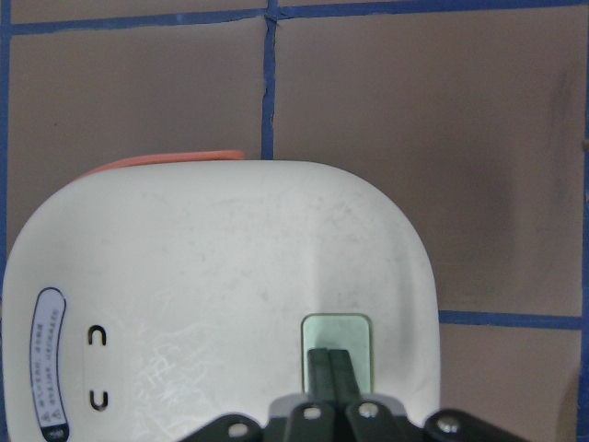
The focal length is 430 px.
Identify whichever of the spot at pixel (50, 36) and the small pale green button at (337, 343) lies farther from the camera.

The spot at pixel (50, 36)

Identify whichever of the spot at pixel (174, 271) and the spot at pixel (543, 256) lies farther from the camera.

The spot at pixel (543, 256)

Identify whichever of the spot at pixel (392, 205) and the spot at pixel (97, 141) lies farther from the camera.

The spot at pixel (97, 141)

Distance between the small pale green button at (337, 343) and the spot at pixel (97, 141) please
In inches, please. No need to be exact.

~12 inches

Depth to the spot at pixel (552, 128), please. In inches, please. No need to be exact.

~13 inches

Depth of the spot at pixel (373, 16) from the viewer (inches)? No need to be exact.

~13 inches

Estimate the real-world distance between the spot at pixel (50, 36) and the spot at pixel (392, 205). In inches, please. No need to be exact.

~14 inches

